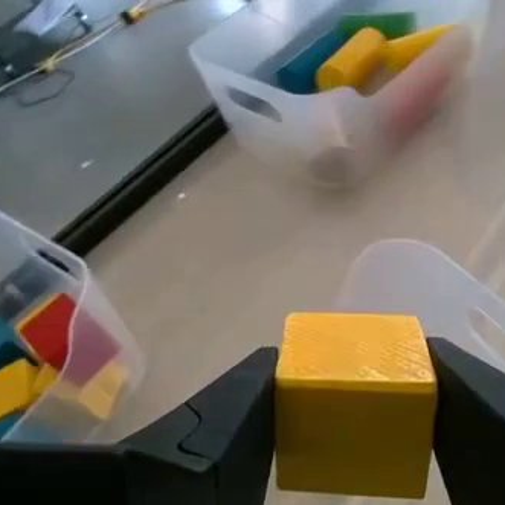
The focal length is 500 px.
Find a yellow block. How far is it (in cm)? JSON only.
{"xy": [354, 400], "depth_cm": 8.6}
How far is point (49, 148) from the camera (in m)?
2.13
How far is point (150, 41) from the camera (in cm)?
252.9
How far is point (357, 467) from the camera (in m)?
0.09
